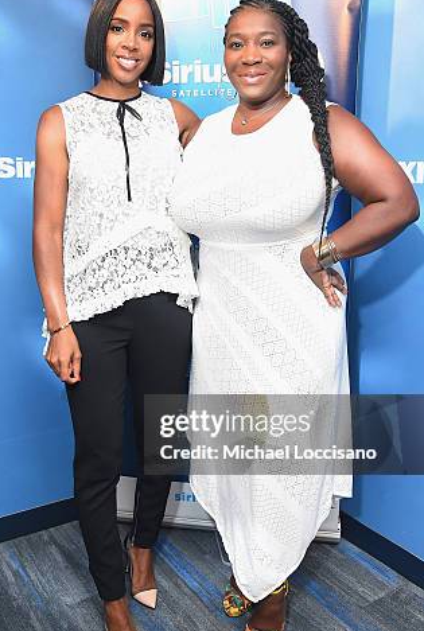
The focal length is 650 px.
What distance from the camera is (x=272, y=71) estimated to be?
153cm

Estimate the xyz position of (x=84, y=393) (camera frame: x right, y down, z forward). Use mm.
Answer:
(-332, 202, 1699)

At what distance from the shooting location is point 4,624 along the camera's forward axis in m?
1.95

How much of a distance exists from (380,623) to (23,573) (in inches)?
45.1

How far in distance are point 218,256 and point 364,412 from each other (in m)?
0.90

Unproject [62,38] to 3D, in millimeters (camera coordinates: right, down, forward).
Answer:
(-497, -922, 2144)

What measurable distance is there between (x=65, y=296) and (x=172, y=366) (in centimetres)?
35

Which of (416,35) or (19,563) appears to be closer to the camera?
(416,35)

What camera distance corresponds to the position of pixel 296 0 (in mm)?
1910

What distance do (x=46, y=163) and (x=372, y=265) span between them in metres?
1.08

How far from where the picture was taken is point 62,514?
8.12ft

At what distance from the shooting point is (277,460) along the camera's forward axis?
5.55ft

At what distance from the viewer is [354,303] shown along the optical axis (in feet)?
7.23

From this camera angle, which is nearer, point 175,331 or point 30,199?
point 175,331

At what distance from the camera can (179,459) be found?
208 cm

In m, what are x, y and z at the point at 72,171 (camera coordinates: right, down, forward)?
(-0.35, -0.36, 1.60)

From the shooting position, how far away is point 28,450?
7.80 feet

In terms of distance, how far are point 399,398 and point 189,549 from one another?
0.90 m

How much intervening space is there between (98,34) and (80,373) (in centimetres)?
85

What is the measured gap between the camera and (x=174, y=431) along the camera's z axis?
2009 mm

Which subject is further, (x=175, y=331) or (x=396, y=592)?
(x=396, y=592)
